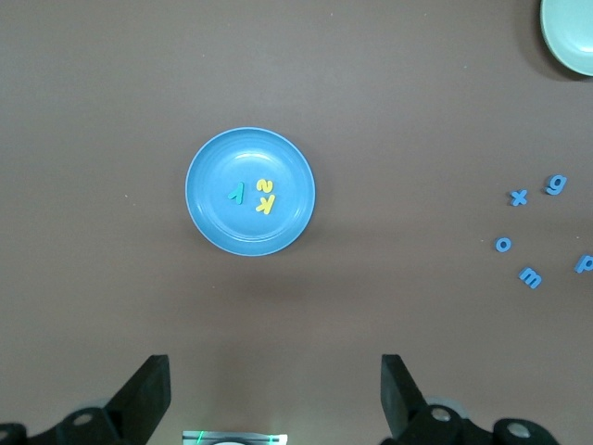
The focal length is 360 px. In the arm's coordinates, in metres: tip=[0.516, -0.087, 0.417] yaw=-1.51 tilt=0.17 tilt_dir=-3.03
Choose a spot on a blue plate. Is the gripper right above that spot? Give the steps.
Blue plate: at (246, 233)
Spot straight below the gripper: (290, 199)
Error right in the image ~ -0.071 m
Error up in the image ~ -0.053 m
Image right, in the arm's axes = (cos(yaw), sin(yaw)) = (cos(-1.51), sin(-1.51)) = (0.061, -0.998)
Image up, in the arm's axes = (-sin(yaw), cos(yaw)) = (0.998, 0.061)
Move = error right * image right + error up * image up = -0.071 * (0.061, -0.998) + (-0.053) * (0.998, 0.061) = (-0.057, 0.068) m
New position = tip + move = (0.516, -0.087) + (-0.057, 0.068) = (0.459, -0.019) m
Distance to move = sqrt((-0.057)**2 + 0.068**2) = 0.089 m
Lined up (within 0.02 m)? 0.089 >= 0.02, so no
